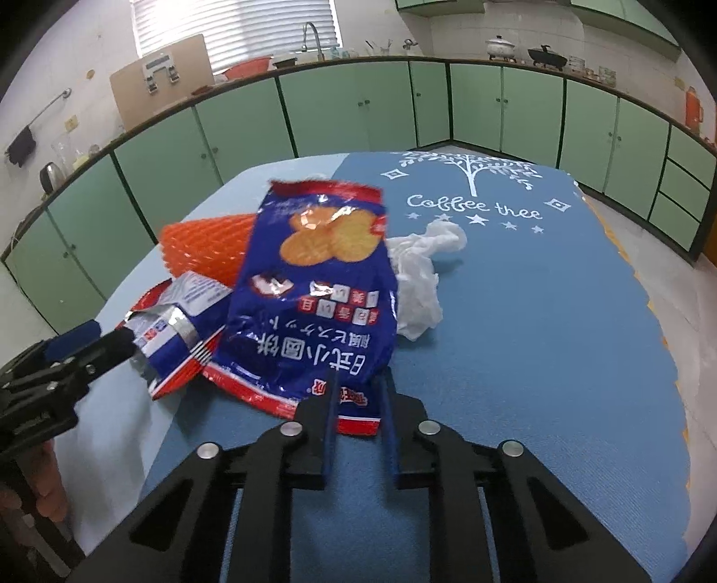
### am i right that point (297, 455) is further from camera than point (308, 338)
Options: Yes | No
No

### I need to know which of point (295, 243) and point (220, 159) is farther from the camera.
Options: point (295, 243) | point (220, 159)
point (220, 159)

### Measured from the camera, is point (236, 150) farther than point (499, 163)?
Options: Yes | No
Yes

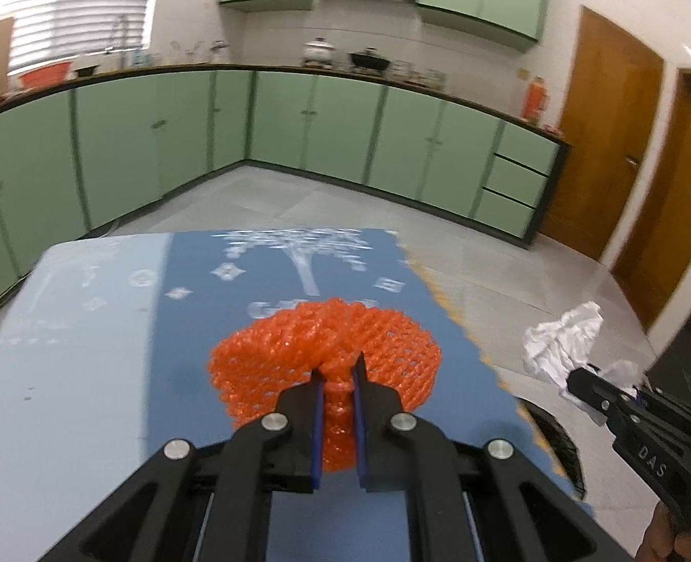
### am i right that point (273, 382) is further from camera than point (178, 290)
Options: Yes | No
No

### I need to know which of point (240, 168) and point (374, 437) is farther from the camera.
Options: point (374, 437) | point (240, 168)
point (240, 168)

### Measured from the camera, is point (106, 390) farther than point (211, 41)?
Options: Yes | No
No

